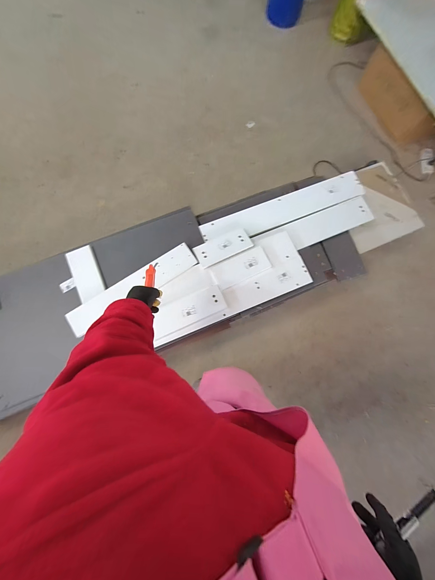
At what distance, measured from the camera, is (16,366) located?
0.928 m

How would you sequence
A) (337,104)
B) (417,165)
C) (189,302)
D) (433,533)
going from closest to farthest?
(189,302) → (433,533) → (417,165) → (337,104)

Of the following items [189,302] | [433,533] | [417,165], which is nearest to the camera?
[189,302]

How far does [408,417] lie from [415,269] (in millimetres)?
837

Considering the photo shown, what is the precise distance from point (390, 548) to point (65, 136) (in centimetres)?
233.9

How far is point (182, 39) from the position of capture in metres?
1.754

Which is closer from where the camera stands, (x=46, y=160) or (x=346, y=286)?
(x=346, y=286)

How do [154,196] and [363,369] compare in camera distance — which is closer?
[363,369]

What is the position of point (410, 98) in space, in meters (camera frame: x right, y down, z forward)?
(1.221, -1.212, 1.413)

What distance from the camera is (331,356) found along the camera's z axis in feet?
4.145

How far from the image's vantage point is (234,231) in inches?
38.37

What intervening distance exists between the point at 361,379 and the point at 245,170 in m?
1.473

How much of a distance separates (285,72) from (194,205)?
1356mm

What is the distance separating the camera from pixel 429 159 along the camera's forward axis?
1.484m

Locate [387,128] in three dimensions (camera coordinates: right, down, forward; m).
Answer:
(1.211, -1.150, 1.591)

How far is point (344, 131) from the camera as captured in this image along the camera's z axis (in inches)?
64.25

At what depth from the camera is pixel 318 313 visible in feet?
4.164

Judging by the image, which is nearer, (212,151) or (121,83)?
(212,151)

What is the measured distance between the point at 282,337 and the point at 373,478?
2.896ft

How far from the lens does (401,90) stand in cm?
145.8

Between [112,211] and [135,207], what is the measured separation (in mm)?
143

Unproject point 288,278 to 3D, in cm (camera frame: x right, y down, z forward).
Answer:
(29.9, -4.7, 93.5)

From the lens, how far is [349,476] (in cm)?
118.9
